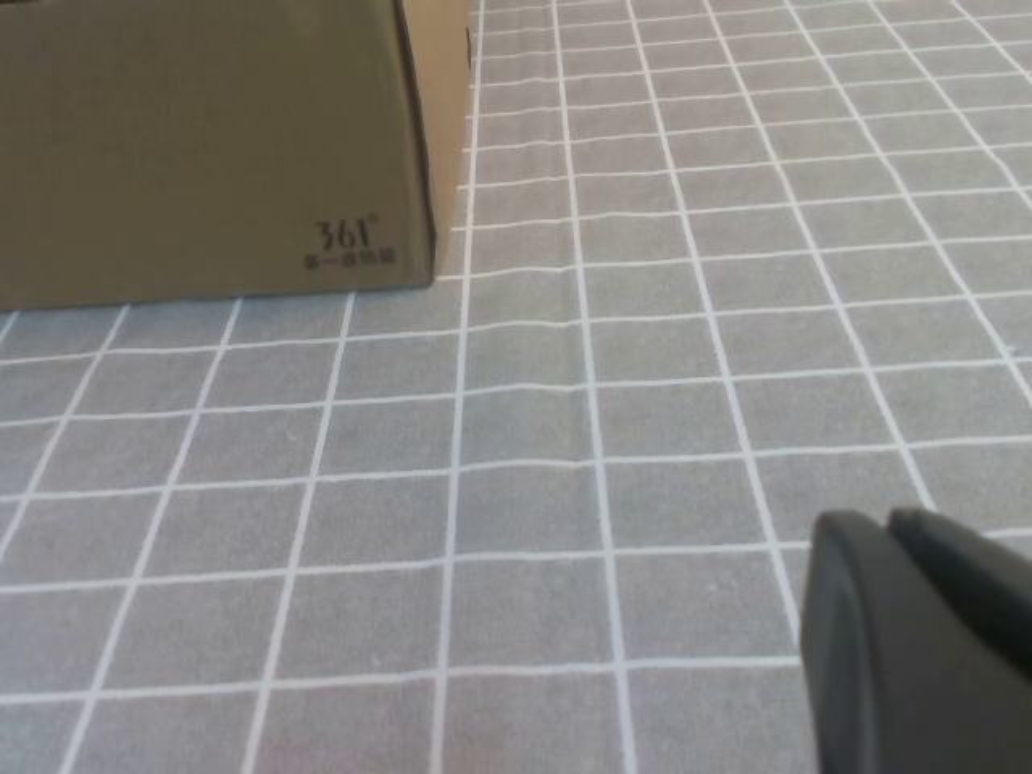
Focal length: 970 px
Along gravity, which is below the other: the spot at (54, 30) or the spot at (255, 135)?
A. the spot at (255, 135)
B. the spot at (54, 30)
A
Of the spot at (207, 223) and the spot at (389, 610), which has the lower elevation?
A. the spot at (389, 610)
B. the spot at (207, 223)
A
